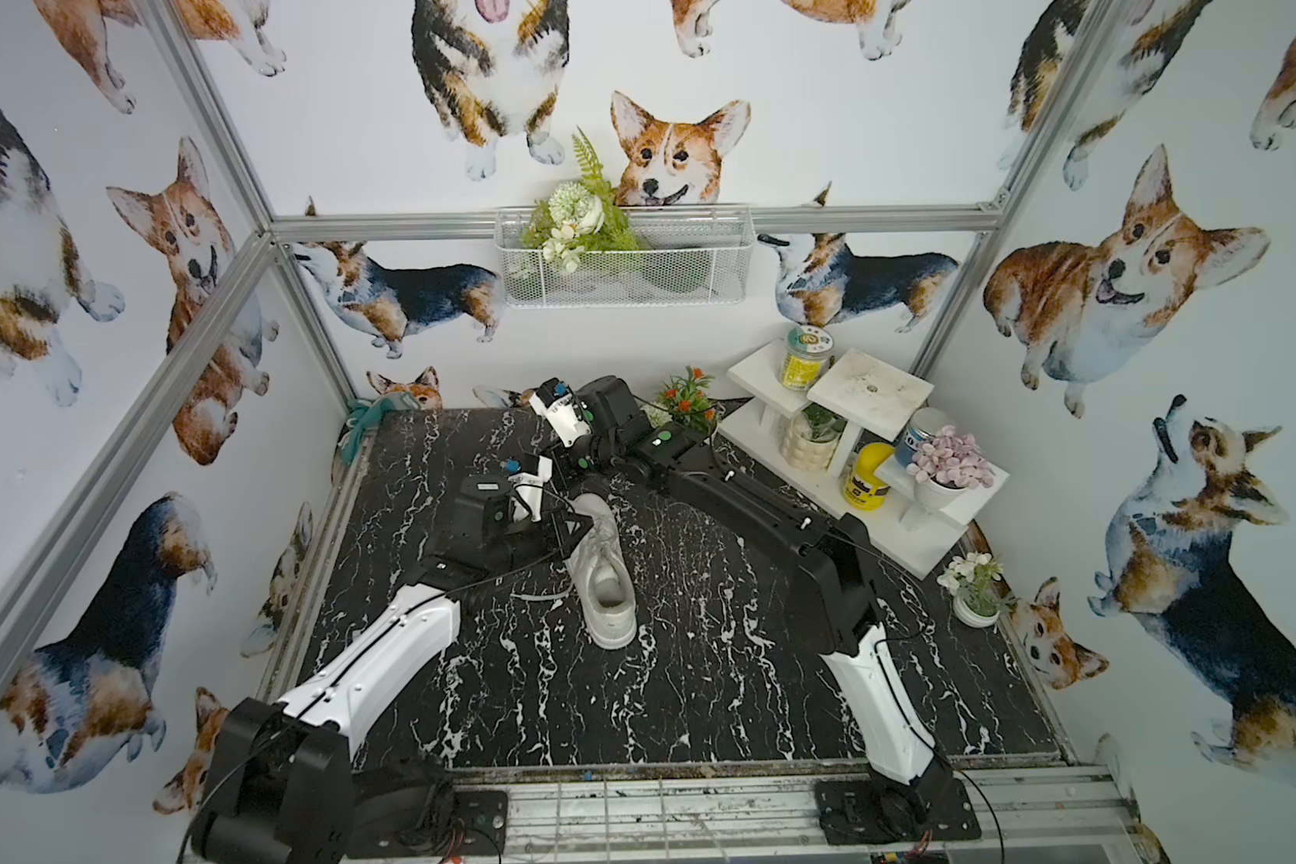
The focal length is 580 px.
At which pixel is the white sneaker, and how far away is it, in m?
(601, 563), 0.899 m
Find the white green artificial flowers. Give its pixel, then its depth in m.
(581, 215), 0.792 m
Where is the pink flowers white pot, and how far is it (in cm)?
(951, 462), 80.4 cm
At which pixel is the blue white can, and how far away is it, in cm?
(924, 424), 87.2 cm
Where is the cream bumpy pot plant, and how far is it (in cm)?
(808, 444), 106.9 cm
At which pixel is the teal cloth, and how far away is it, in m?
(364, 413), 1.207 m
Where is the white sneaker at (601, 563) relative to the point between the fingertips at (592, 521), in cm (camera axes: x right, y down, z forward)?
1.1, 7.4, 7.8
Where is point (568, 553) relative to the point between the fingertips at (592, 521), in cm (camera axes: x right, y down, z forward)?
-2.7, 2.9, -9.9
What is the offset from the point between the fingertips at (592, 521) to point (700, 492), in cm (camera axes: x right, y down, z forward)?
12.4, -5.2, -18.1
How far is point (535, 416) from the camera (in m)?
1.23
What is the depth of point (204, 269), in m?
0.81
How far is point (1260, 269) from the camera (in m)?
0.61
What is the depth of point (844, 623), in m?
0.58
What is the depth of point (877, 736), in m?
0.65
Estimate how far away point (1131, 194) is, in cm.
74.2
